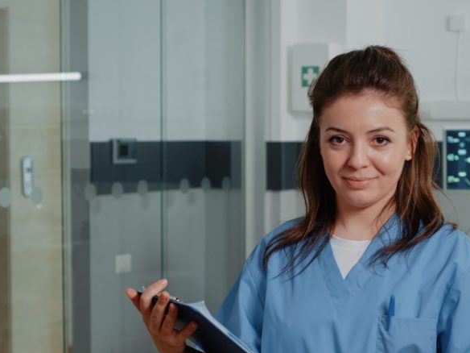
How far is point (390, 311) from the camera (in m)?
1.381
